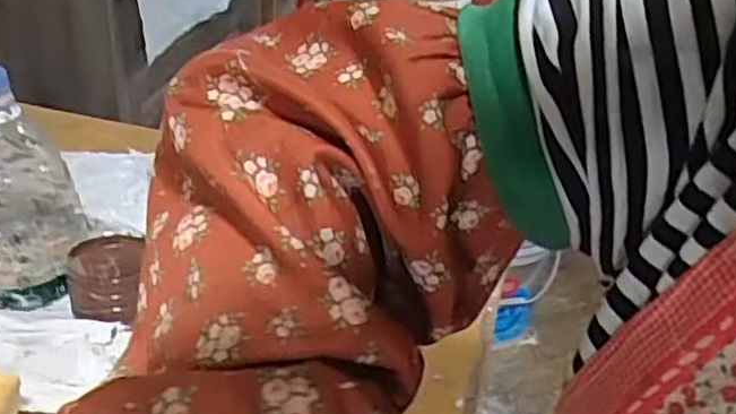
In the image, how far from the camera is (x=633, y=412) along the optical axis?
0.739ft

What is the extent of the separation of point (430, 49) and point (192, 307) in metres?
0.103

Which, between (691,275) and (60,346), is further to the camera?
(60,346)

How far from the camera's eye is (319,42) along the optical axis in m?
0.259

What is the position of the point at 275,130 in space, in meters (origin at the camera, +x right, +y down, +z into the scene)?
(-0.027, -0.022, 0.222)

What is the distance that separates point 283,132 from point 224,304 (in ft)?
0.170

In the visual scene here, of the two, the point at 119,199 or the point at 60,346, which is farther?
the point at 119,199

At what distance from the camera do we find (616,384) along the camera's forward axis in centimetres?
23.6

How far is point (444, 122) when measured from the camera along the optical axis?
0.221m

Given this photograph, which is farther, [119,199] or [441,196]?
[119,199]

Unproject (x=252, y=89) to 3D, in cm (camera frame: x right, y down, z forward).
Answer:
(-3.6, -3.6, 24.0)

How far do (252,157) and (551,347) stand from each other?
491 millimetres

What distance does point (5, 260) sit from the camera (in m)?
0.548

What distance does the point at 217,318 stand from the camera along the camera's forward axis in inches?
8.11

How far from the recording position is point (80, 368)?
512mm

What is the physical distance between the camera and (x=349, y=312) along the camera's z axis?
0.204 m

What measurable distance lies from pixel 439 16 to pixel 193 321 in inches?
4.84

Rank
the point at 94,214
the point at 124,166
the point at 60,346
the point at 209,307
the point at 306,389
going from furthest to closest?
the point at 124,166 → the point at 94,214 → the point at 60,346 → the point at 209,307 → the point at 306,389

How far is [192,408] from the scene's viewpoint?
0.181 meters

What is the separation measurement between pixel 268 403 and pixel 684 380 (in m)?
0.117

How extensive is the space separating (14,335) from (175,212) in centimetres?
34.4

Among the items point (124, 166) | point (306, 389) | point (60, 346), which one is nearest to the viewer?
point (306, 389)

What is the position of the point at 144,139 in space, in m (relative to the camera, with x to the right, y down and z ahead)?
(-0.243, -0.073, 0.835)
